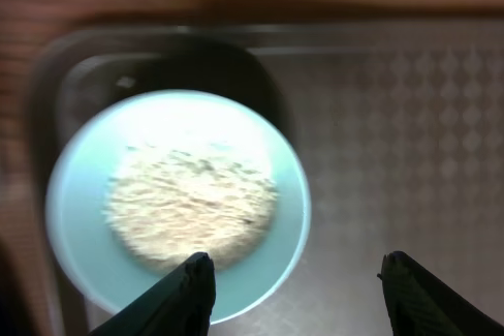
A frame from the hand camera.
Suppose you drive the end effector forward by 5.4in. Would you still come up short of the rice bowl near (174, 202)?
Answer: no
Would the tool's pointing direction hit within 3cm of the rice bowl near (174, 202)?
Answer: no
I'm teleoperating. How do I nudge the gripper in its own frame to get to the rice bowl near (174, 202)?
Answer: left: 2.8in / down: 1.6in / forward: 3.6in
